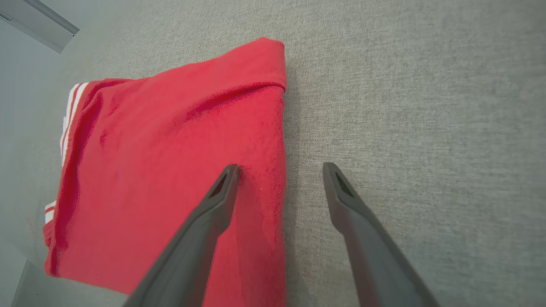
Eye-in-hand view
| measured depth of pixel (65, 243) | 17.1 centimetres |
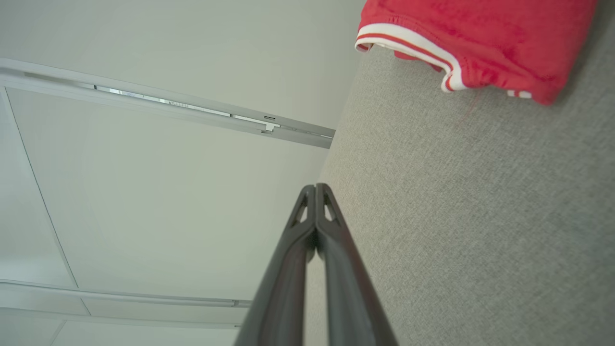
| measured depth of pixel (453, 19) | 15.0 centimetres |
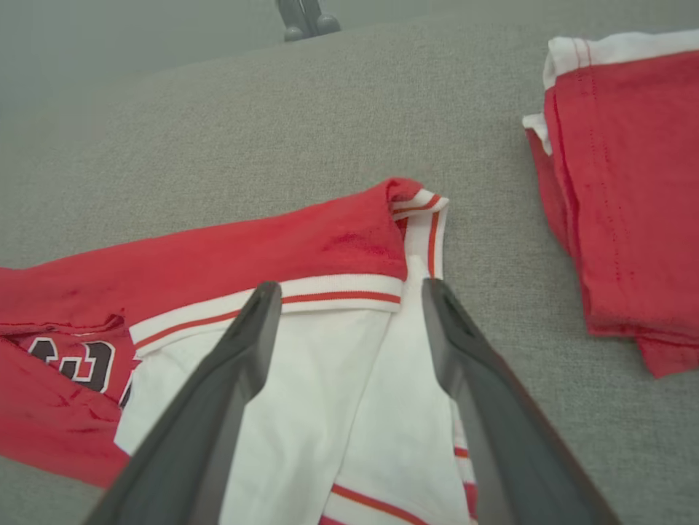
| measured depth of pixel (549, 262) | 18.7 centimetres |
